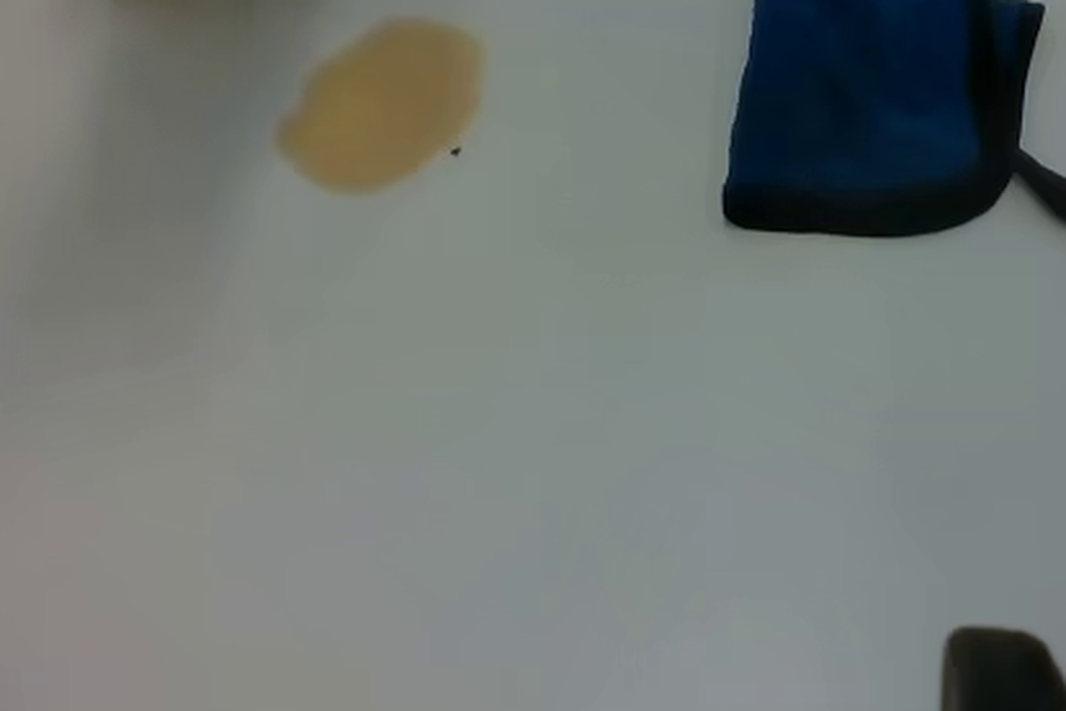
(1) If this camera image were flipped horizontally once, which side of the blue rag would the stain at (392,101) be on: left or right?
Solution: right
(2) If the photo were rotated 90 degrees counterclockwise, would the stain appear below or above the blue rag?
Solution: below
